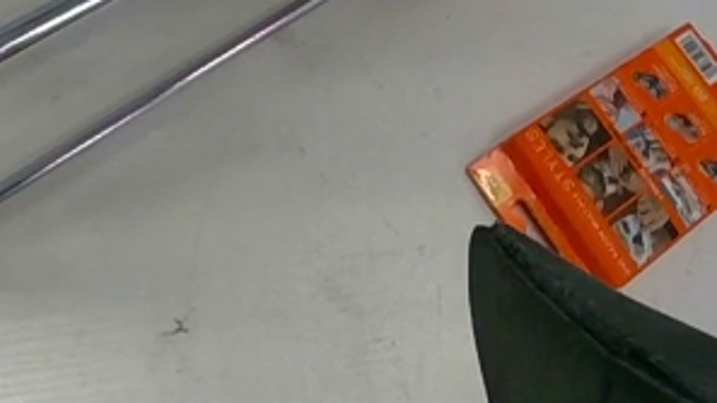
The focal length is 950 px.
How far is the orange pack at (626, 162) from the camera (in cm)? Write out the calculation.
Physical size ≈ 9.5 cm
Edges: (577, 94), (680, 235)
Size in pixels = sqrt((680 - 577)^2 + (235 - 94)^2) = 175 px
Distance = focal length * physical size / size in pixels = 950 * 9.5 / 175 = 51.6 cm
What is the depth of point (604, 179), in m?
0.520
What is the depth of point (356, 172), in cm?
49.8
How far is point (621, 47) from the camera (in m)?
0.599
